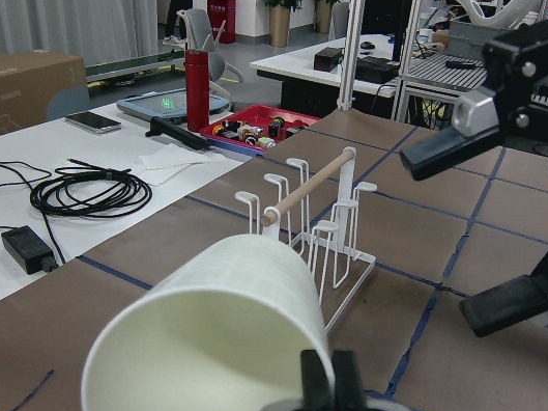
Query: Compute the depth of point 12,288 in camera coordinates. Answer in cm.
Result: 76.6 centimetres
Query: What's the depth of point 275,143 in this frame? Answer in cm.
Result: 127.7 centimetres
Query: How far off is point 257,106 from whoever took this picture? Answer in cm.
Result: 151.7 centimetres
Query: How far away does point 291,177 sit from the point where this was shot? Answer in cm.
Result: 99.8 centimetres
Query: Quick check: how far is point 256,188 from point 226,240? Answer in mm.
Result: 741 millimetres
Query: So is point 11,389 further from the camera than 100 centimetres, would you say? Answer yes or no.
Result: No
